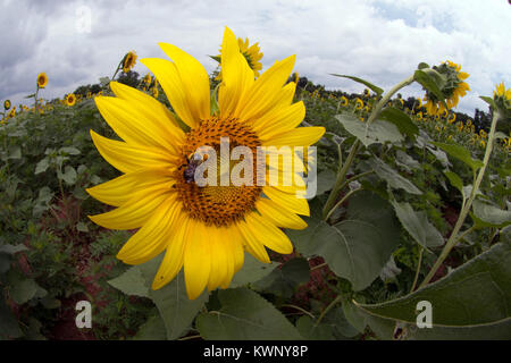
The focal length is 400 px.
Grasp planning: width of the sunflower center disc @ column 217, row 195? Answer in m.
0.060 m, roughly.
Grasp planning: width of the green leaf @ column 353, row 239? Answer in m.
0.113 m, roughly.
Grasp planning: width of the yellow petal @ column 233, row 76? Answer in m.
0.024 m, roughly.
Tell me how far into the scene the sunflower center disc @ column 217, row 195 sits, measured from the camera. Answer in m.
Looks like 0.314 m.
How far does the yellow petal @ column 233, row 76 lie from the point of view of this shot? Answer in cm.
Somewhere near 30.2 cm.
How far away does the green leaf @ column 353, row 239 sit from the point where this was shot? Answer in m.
Looks like 0.453 m.
